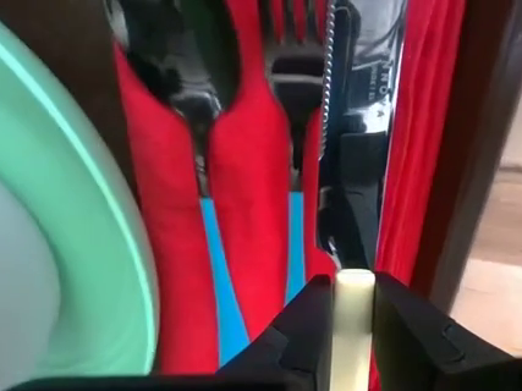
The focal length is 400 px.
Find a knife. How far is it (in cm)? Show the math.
Location: (367, 25)
Edge pixels: (323, 129), (390, 135)
Size in the image = sqrt((390 - 323)^2 + (135 - 129)^2) = 67 px
Physical size: about 1.5 cm
Depth = focal length * physical size / size in the image = 400 * 1.5 / 67 = 9.0 cm
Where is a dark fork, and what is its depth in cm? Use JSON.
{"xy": [294, 48], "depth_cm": 12.7}
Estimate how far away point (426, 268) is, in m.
0.150
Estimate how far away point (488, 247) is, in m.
0.161
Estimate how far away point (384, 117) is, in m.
0.090
